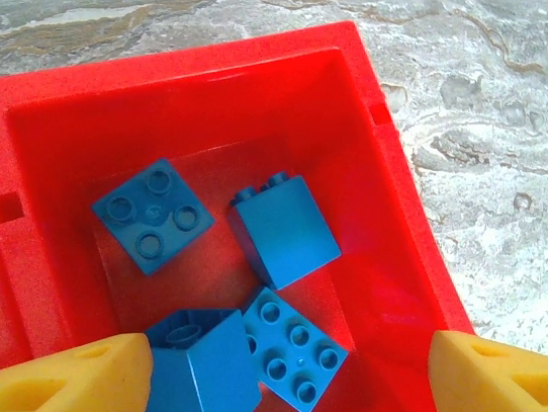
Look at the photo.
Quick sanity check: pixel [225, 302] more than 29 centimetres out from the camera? No
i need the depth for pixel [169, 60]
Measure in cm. 11.7
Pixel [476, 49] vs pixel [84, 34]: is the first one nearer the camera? No
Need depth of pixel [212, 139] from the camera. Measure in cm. 17.9
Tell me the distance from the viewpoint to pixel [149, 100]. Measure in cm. 12.3
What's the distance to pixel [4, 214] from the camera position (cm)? 10.0
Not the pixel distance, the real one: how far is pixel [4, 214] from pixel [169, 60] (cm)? 6.0
